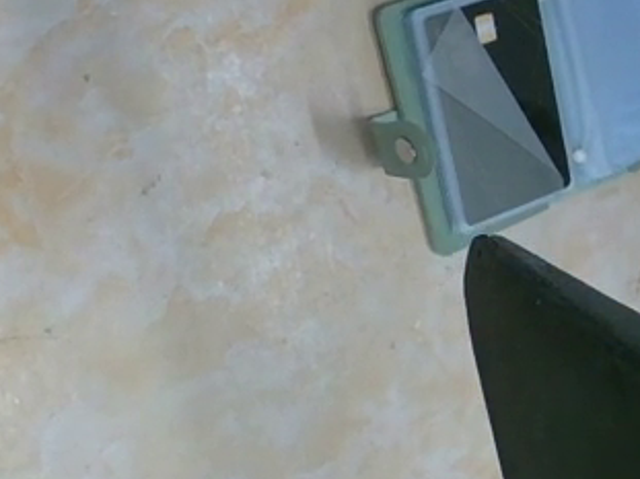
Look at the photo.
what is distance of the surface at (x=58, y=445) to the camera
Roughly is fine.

316mm

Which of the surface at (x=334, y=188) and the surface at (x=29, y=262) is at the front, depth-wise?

the surface at (x=29, y=262)

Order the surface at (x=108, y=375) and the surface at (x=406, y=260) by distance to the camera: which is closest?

the surface at (x=108, y=375)

